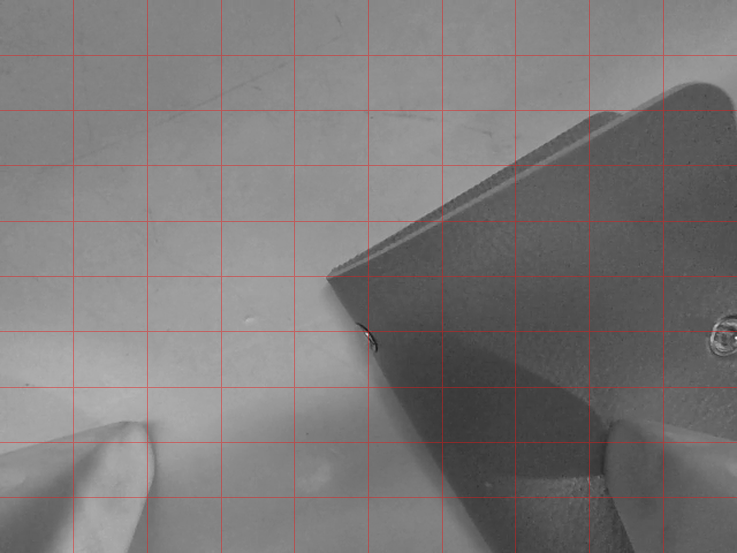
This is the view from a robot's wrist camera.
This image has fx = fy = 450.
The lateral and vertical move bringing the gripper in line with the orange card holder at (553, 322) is 3 cm right and 3 cm up.
